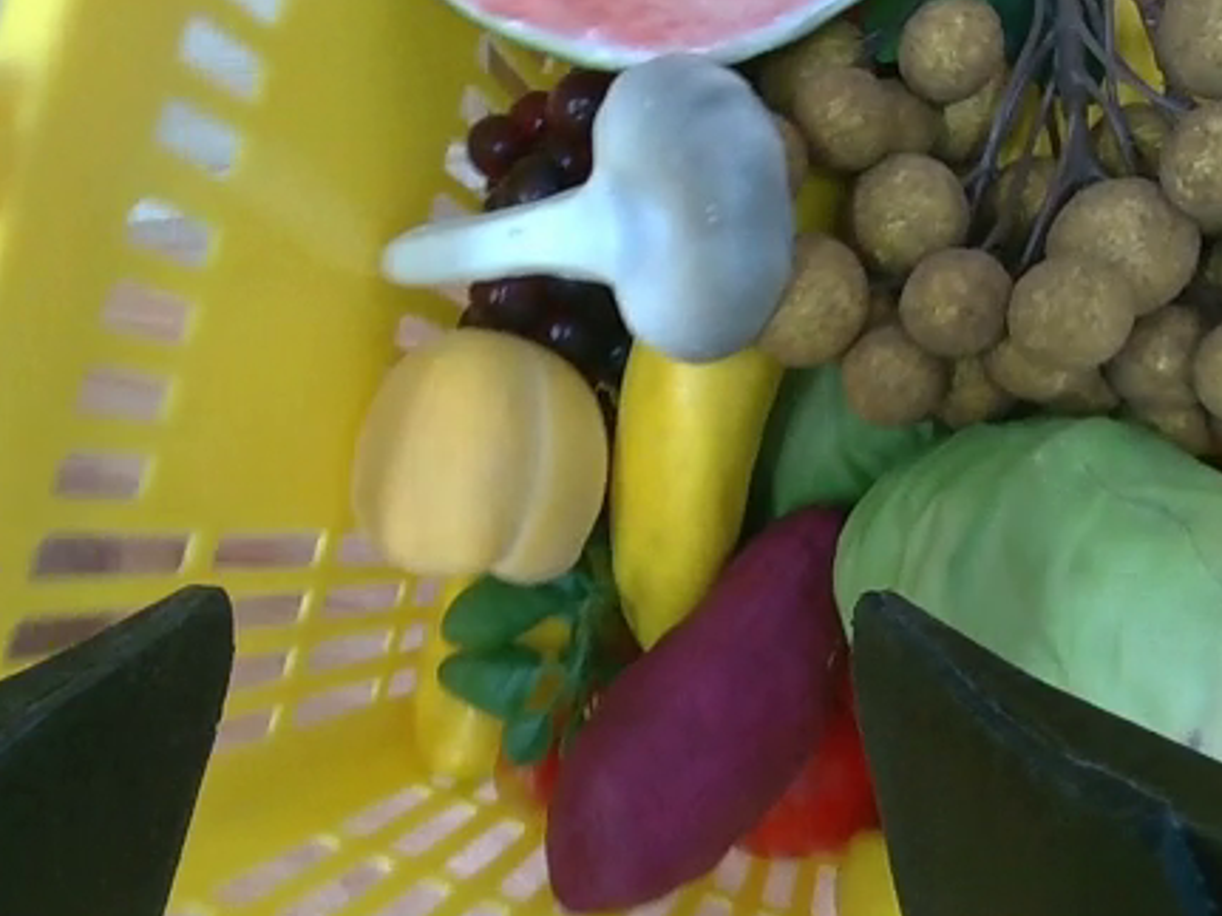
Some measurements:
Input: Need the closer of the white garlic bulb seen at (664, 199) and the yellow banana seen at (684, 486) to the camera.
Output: It's the white garlic bulb.
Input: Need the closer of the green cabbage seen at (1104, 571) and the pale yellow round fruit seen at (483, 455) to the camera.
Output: It's the green cabbage.
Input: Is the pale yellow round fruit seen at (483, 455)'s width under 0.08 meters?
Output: Yes
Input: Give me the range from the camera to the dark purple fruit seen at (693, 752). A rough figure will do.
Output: Close to 25 centimeters.
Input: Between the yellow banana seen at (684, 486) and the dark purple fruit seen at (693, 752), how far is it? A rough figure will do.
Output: About 6 centimeters apart.
